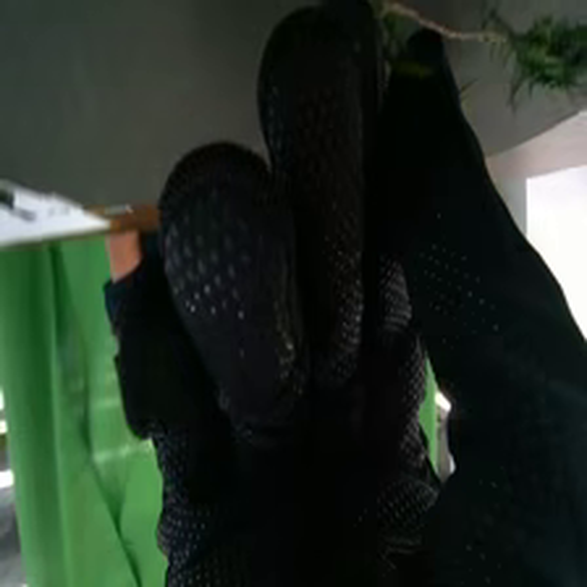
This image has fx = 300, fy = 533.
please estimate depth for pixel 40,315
About 46.2 in
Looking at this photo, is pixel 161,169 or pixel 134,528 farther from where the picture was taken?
Pixel 134,528
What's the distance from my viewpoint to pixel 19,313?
About 44.7 in
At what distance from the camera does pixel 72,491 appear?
About 49.0 in
